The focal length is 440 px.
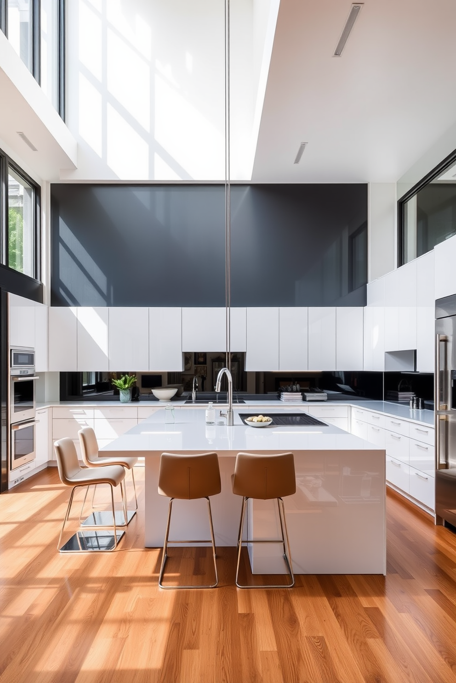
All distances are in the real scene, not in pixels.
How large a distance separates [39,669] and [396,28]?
437 centimetres

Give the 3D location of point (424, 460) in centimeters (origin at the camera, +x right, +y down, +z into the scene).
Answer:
(175, 106, 395)

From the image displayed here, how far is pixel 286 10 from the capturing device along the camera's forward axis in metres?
3.04

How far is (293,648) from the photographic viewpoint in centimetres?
214

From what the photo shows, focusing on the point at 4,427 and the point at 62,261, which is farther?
the point at 62,261

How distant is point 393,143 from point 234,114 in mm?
2297

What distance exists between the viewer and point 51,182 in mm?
6312

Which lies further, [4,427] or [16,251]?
[16,251]

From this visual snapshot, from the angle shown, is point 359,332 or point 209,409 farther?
point 359,332

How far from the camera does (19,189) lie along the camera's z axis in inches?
227

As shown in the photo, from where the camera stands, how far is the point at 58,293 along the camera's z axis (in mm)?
6281

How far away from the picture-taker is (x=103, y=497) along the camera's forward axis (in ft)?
14.8

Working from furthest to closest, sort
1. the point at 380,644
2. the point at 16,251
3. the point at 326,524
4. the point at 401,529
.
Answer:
1. the point at 16,251
2. the point at 401,529
3. the point at 326,524
4. the point at 380,644

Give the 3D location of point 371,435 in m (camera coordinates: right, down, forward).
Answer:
(1.67, 1.09, 5.16)

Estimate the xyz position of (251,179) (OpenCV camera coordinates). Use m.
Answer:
(0.32, -2.25, 6.17)

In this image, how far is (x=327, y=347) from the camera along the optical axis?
6.15m

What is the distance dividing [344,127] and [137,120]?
3.00 meters

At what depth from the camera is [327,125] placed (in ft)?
14.9

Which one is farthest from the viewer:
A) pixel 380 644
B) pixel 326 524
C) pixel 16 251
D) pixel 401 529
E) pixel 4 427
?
pixel 16 251

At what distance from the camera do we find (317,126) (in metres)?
4.59

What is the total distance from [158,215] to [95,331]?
74.2 inches

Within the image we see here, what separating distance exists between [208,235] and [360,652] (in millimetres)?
5328

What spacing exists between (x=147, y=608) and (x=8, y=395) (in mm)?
3056
